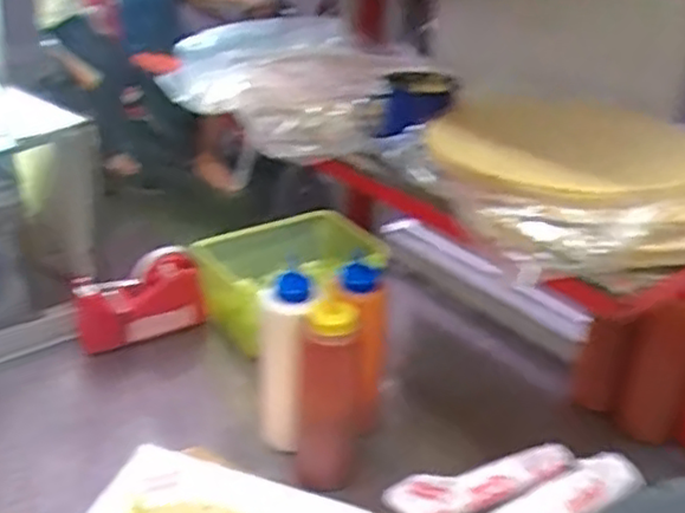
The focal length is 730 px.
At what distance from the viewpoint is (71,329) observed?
901mm

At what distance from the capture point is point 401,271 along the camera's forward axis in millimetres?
1154

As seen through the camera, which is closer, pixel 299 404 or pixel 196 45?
pixel 299 404

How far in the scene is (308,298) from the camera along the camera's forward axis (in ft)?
2.23

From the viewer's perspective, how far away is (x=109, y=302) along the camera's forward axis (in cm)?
90.4

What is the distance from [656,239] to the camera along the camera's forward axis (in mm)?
500

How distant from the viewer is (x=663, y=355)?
76.4 centimetres

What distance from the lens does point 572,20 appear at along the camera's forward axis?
3.091 feet

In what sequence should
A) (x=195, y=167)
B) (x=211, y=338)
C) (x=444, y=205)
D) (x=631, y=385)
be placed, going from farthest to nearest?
(x=195, y=167) > (x=211, y=338) > (x=631, y=385) > (x=444, y=205)

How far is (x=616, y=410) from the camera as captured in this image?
2.655 feet

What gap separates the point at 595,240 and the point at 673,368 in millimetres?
348

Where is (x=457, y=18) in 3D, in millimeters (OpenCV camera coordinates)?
(147, -306, 937)

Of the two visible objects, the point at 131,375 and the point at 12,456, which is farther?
the point at 131,375

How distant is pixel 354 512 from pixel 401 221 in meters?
0.64

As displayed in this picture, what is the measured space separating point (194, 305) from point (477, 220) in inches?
19.50

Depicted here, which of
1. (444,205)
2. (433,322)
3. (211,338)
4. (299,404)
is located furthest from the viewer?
(433,322)

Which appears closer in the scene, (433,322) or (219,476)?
(219,476)

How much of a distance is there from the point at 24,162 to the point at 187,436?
152.4 centimetres

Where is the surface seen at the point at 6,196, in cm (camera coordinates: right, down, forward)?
(-87.9, -15.6, 189.6)

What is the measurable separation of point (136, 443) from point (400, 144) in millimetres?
409

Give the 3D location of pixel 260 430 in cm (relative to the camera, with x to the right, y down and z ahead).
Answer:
(-8.5, 18.2, 75.9)

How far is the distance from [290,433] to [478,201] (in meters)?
0.32

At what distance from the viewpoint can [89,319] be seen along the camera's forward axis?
2.956ft
